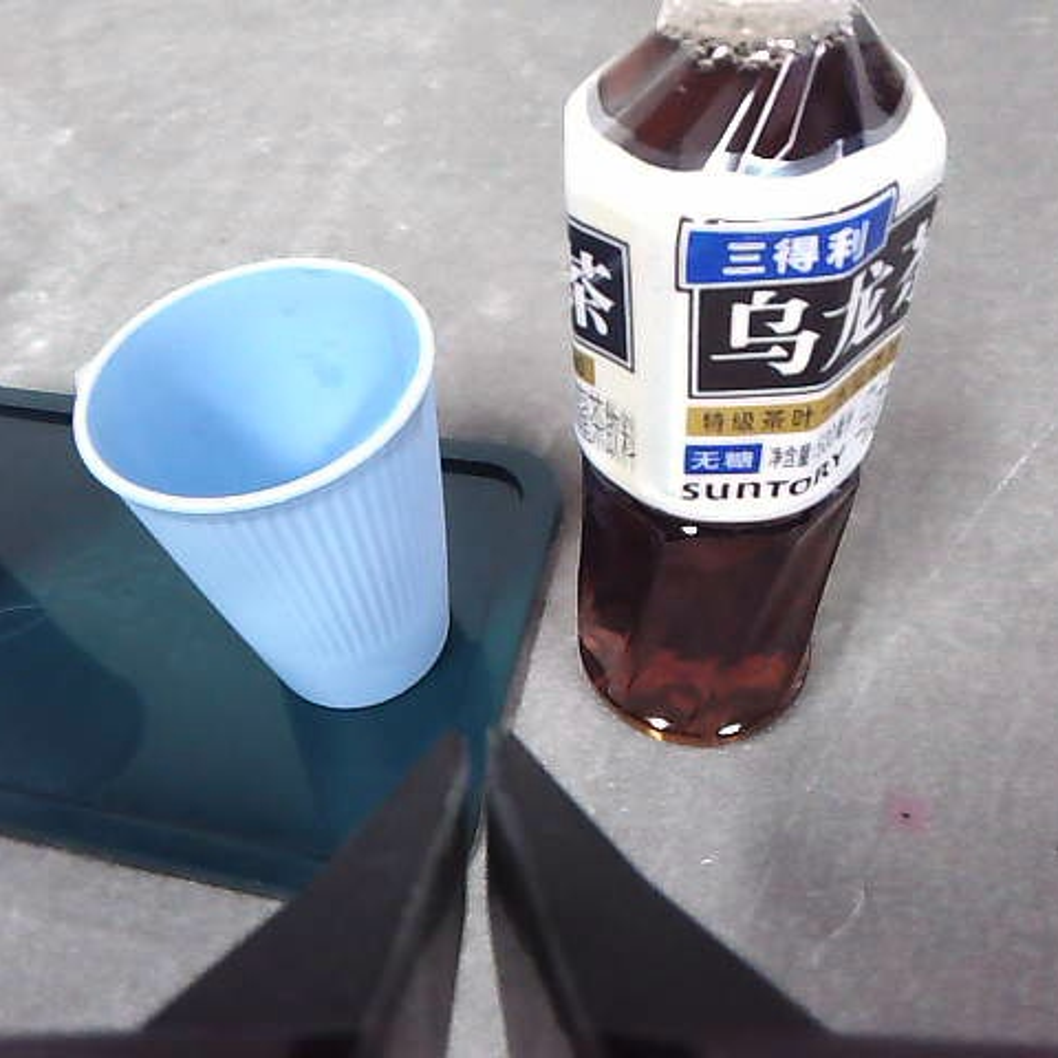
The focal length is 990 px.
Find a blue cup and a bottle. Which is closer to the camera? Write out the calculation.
Blue cup: at (256, 413), depth: about 28.1 cm
Bottle: at (754, 155), depth: about 14.8 cm
Depths: 14.8 < 28.1
Answer: bottle
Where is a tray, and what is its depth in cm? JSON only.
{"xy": [84, 710], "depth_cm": 30.6}
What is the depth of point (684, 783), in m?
0.274
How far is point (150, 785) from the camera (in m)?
0.288
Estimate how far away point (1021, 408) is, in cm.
34.3
